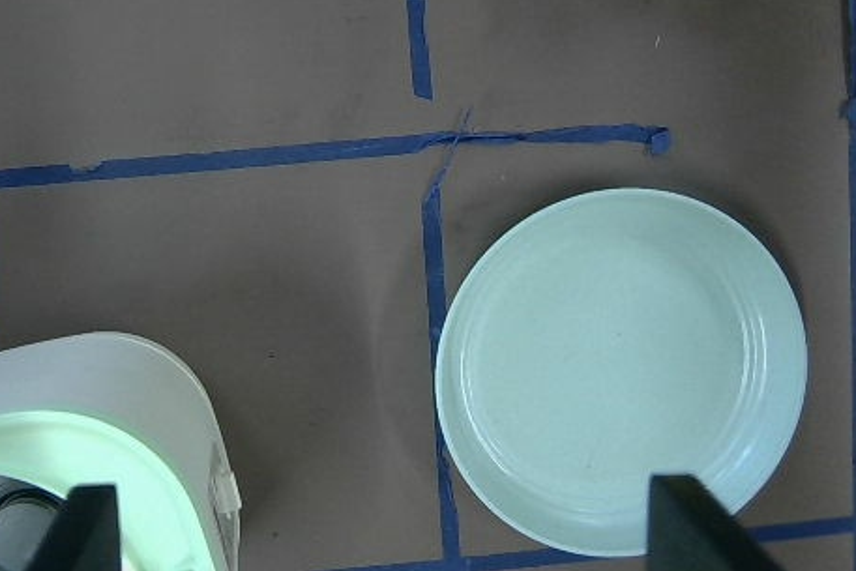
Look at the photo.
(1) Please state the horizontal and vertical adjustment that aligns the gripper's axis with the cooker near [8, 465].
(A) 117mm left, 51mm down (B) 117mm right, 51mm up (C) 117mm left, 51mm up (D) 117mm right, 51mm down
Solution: A
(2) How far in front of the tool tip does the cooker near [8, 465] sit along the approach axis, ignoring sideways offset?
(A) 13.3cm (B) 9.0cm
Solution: A
